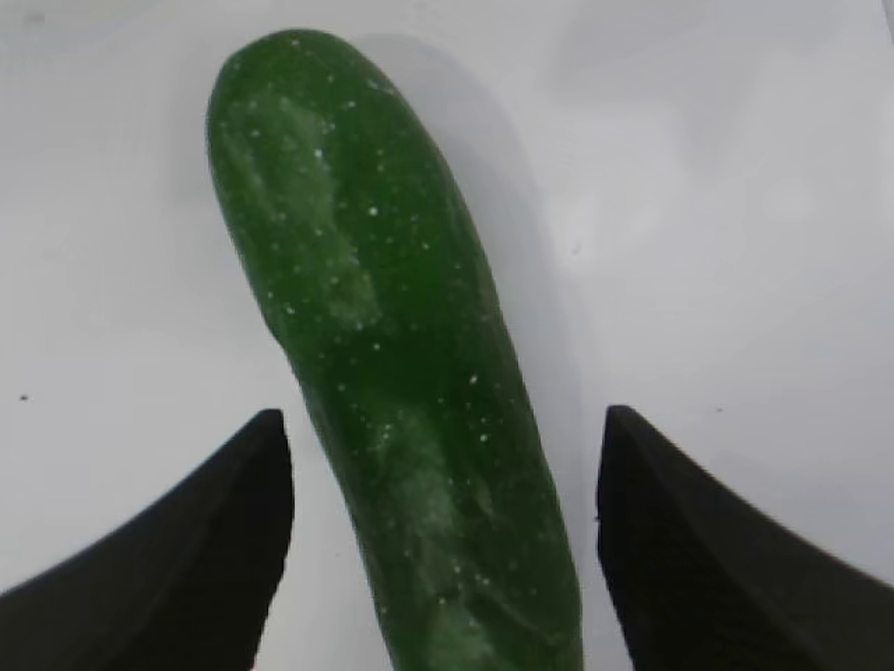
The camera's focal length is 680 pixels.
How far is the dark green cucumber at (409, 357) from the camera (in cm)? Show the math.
Physical size ≈ 4.1 cm
Endpoints: (304, 397), (503, 322)
Size in the image = √((503 − 304)² + (397 − 322)²) = 213 px
Depth = focal length × physical size ÷ size in the image = 680 × 4.1 ÷ 213 = 13.1 cm
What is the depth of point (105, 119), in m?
0.14
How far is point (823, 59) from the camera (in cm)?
19.3
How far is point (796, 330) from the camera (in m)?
0.19
